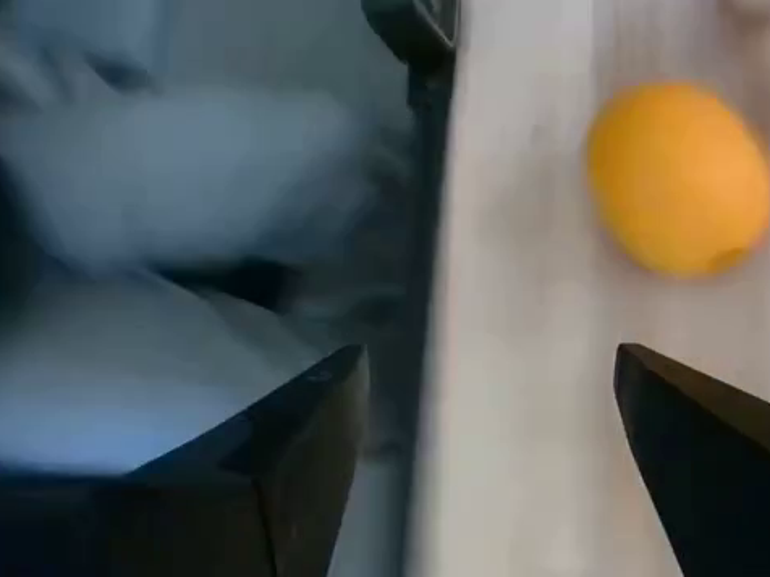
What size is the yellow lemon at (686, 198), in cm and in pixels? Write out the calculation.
Actual span ≈ 6.8 cm
Opposite edges: (658, 85), (705, 273)
Apparent span = √((705 − 658)² + (273 − 85)²) = 194 px
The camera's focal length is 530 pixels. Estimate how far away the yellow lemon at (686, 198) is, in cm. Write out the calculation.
Distance from the camera = focal length × actual span / apparent span = 530 × 6.8 / 194 = 18.6 cm
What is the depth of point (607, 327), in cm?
22.2
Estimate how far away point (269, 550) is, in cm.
6.2
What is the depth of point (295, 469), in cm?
6.8
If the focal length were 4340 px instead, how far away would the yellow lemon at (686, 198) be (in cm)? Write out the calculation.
Distance from the camera = focal length × actual span / apparent span = 4340 × 6.8 / 194 = 152.1 cm
